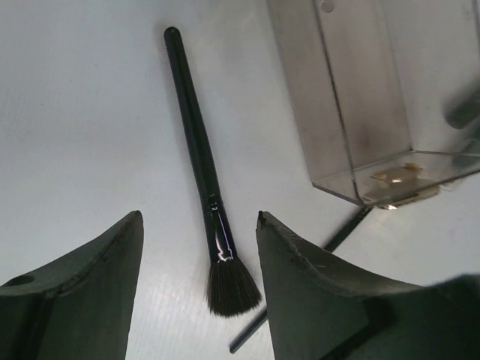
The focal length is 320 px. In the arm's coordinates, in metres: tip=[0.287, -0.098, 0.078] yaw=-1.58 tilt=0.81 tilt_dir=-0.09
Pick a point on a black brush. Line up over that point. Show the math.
Black brush: pixel (232, 290)
Where the gripper would land: (192, 199)
Error right in the image ≈ 0.027 m
Error up in the image ≈ -0.060 m
Image right, in the arm's axes = (cos(yaw), sin(yaw)) = (cos(-1.58), sin(-1.58)) = (-0.009, -1.000)
Image up, in the arm's axes = (-sin(yaw), cos(yaw)) = (1.000, -0.009)
Move = error right · image right + error up · image up = 0.027 · (-0.009, -1.000) + (-0.060) · (1.000, -0.009) = (-0.060, -0.026) m
Goal = tip + move = (0.287, -0.098) + (-0.060, -0.026) = (0.227, -0.124) m
Length of the move = √((-0.060)² + (-0.026)²) = 0.065 m
Already lined up (within 0.02 m)? 0.065 ≥ 0.02, so no
